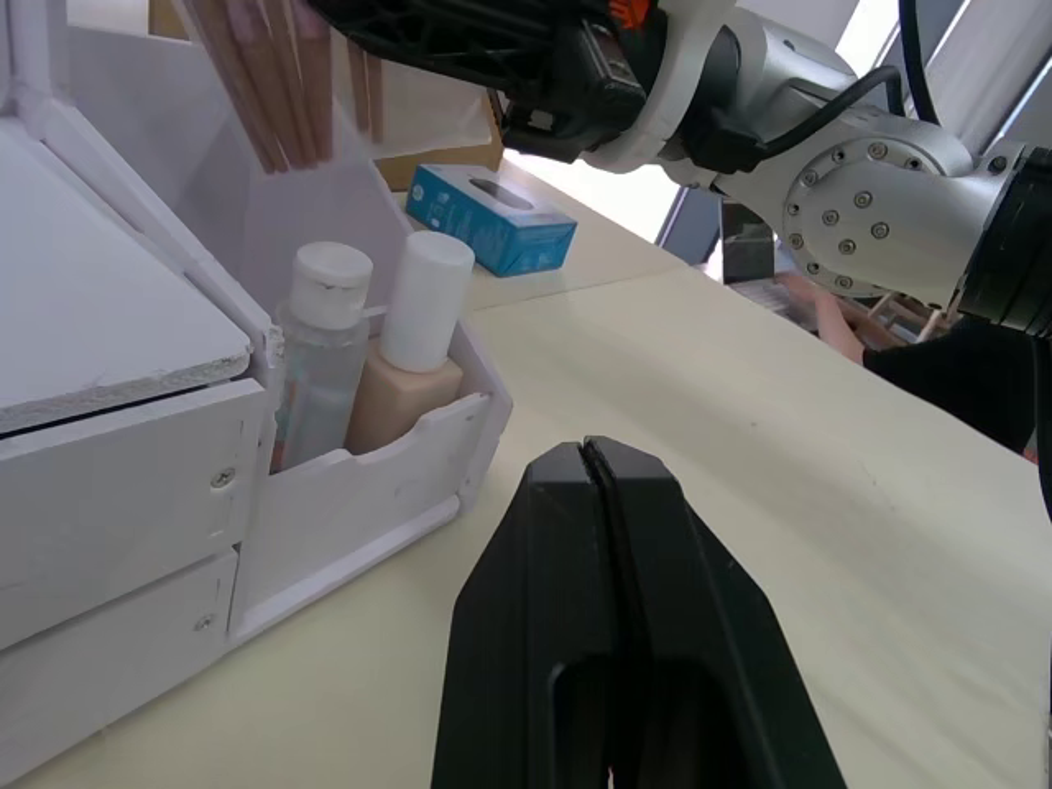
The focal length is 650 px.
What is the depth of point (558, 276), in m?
0.561
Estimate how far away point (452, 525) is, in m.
0.285
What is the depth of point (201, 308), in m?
0.149
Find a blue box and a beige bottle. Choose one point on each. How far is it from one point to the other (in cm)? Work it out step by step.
Blue box: at (516, 234), depth ≈ 49.5 cm
Beige bottle: at (411, 377), depth ≈ 23.7 cm
Difference in the image plane ≈ 11.9 cm
Depth difference = 49.5 − 23.7 = 25.8 cm
Total distance = √(difference in the image plane² + depth difference²) = √(11.9² + 25.8²) = 28.4 cm
